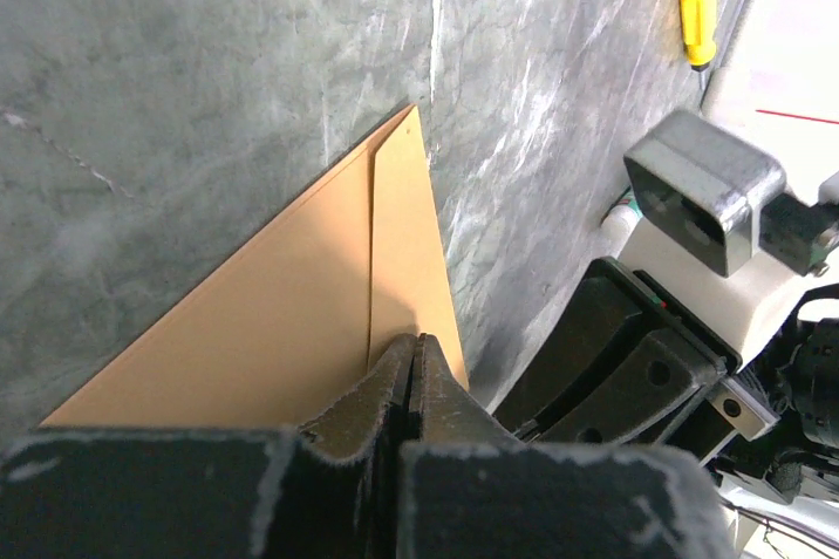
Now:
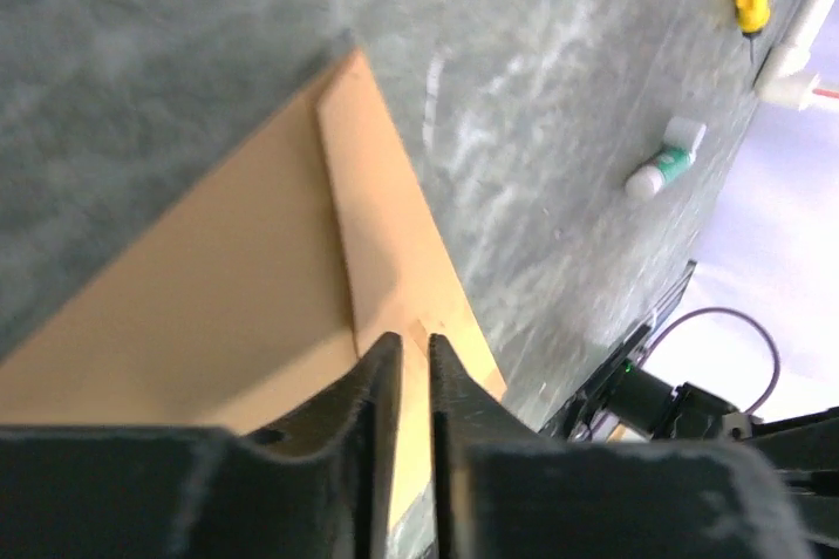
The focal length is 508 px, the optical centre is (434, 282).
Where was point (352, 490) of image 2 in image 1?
on the gripper
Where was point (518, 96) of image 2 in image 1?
[503, 173]
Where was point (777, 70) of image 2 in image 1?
[719, 91]
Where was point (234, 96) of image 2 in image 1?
[222, 252]
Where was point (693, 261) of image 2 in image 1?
hidden
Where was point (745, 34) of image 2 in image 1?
[694, 67]
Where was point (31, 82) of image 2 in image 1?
out of view
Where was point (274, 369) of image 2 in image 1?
hidden
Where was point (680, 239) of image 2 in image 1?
hidden
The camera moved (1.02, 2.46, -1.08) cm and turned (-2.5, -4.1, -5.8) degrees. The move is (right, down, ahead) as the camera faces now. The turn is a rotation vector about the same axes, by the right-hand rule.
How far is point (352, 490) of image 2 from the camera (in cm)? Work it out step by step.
In image 1: it moves with the camera, so can't triangulate
Depth ≈ 7.1 cm
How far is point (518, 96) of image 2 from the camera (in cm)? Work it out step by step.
In image 1: (503, 173)
Lens distortion: small
Corrected for the turn = (503, 173) rotated by (2.5, 4.1, 5.8) degrees = (553, 158)
Disparity in y = 158 − 96 = 62 px
Pixels from centre = 158 − 282 = -124 px
Depth = (focal length × move down − pixels from centre × move ahead) ÷ disparity = (508 × 2.46 − (-124) × (-1.08)) ÷ 62 = (1249.68 − 133.92) ÷ 62 = 1115.76 ÷ 62 = 18.0 cm
